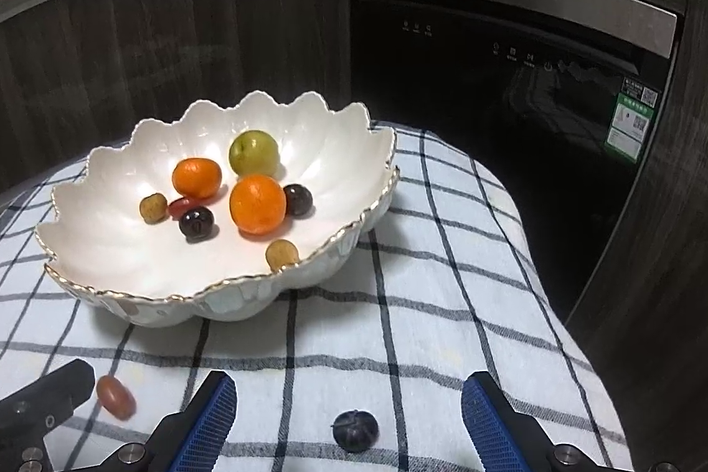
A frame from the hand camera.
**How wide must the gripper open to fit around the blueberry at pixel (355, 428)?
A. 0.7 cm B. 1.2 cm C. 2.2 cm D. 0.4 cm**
C

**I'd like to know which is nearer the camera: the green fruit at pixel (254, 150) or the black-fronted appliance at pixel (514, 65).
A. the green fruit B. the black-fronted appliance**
A

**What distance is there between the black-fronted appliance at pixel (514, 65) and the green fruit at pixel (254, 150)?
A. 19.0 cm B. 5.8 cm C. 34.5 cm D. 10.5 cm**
C

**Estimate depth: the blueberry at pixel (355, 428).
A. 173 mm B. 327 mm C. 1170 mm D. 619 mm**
A

